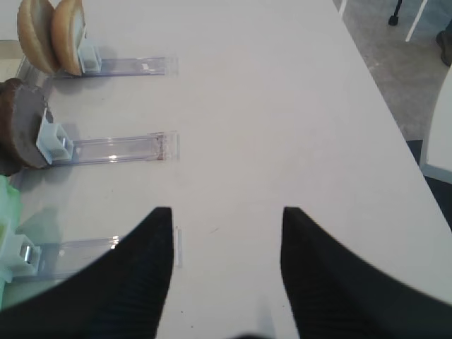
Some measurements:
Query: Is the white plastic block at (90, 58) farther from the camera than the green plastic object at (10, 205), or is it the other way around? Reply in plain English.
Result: The white plastic block lies farther out.
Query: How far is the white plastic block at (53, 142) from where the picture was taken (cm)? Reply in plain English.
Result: 36.0 centimeters from the camera.
